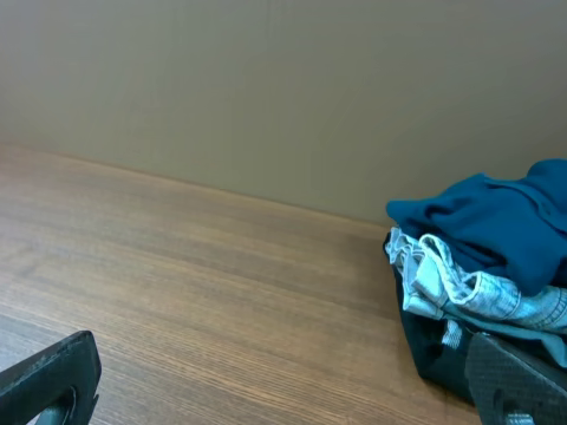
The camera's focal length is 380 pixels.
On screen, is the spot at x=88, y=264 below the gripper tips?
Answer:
no
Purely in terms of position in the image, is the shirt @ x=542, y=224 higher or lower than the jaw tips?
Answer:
higher
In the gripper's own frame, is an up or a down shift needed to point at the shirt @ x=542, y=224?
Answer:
down
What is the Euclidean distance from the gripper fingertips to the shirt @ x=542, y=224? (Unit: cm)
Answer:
32.8
